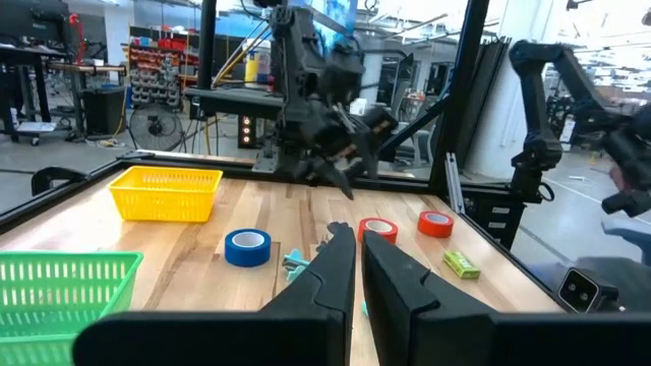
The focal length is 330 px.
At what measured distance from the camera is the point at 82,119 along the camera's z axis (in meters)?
3.477

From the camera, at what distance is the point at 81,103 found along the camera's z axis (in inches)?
135.61

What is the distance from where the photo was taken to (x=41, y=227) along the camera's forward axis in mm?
531

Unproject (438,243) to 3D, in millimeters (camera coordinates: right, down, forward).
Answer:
(213, 108, 636)

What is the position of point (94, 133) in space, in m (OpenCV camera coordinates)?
(-2.563, -0.589, 3.560)

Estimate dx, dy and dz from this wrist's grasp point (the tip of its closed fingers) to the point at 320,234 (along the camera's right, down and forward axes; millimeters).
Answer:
(-25, 69, 510)

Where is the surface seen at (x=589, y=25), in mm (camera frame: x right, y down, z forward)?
(2698, -1676, 3374)

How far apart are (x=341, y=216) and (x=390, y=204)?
0.558ft

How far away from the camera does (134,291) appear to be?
1.321 ft

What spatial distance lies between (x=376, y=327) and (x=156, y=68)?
3774mm

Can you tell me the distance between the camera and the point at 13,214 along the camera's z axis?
52.6 centimetres

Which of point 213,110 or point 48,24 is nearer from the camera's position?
point 213,110

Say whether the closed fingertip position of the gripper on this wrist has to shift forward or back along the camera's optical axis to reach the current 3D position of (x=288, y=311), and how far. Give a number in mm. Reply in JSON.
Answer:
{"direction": "back", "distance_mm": 52}

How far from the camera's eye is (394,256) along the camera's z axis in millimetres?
84

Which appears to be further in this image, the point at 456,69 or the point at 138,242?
the point at 456,69

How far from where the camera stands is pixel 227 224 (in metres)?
0.623

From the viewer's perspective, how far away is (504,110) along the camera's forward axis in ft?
11.869

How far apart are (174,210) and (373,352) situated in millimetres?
431

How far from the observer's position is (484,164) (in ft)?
12.543

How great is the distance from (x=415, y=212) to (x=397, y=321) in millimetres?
747

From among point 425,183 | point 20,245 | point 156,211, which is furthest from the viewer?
point 425,183

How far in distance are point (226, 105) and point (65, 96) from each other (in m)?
3.724

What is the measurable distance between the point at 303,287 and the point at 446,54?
14.154 ft

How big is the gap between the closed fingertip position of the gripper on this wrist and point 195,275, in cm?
40.5

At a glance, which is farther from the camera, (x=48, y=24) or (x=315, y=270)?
(x=48, y=24)

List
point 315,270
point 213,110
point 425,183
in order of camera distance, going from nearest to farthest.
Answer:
point 315,270
point 425,183
point 213,110

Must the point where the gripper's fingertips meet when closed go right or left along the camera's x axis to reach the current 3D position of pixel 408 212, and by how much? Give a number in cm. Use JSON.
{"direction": "right", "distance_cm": 17.9}
